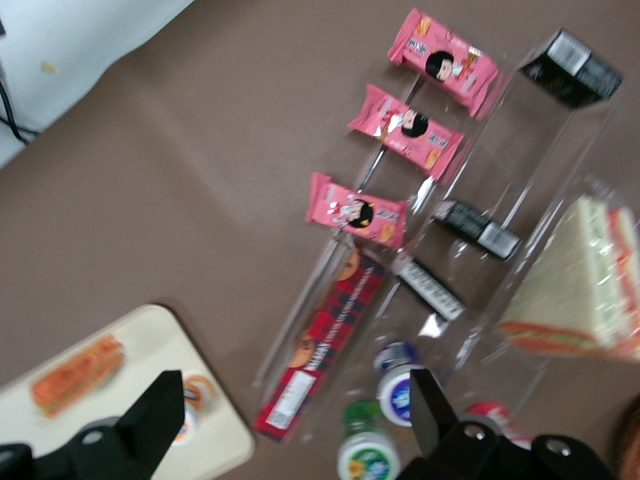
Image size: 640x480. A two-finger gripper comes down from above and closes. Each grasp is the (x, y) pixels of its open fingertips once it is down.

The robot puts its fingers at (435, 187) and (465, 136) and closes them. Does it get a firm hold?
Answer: No

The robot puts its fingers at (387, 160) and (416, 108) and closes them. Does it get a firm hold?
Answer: Yes

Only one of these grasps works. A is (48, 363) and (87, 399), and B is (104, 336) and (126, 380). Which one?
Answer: A

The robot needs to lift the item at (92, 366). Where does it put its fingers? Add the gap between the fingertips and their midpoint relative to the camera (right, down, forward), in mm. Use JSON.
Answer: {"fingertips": [[52, 362], [82, 403]], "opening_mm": 69, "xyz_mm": [-354, 197, 525]}

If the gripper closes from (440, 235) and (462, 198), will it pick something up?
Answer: Yes

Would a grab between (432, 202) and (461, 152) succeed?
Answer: No

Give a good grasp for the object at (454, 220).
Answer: [[456, 250], [485, 207]]

